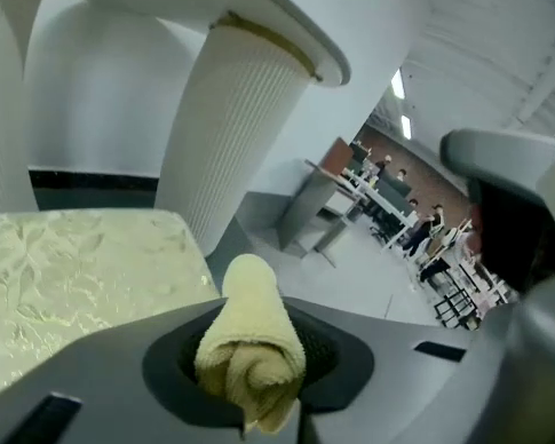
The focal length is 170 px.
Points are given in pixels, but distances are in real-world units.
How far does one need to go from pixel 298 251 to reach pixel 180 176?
1271 millimetres

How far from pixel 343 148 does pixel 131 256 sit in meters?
1.66

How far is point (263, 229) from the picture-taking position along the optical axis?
1.58m

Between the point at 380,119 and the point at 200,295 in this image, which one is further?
the point at 380,119

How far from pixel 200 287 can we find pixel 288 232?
4.382ft

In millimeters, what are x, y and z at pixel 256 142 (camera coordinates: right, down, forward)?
(-46, -189, 381)

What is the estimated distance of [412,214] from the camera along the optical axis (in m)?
2.74

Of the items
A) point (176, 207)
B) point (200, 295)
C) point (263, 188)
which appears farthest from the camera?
point (263, 188)

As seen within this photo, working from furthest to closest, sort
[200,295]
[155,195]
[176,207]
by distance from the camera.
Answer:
[155,195], [176,207], [200,295]

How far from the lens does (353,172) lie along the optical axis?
3.22 metres

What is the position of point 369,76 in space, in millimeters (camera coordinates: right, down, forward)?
(709, -1059, 969)

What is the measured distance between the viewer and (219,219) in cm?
50.8

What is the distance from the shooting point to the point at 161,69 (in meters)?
0.40

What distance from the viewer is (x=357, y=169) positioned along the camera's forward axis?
319.3 centimetres

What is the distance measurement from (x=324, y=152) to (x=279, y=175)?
45.2 centimetres

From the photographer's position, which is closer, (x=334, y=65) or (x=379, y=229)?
(x=334, y=65)

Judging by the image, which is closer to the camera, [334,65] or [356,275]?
[334,65]

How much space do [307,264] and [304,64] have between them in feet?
4.88

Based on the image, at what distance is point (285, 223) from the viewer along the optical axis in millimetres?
1557

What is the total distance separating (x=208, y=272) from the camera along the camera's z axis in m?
0.18

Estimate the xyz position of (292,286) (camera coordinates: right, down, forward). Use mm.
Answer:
(118, 495, 1286)

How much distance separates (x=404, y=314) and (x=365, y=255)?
3.199 ft

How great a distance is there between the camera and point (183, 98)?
30.2 cm
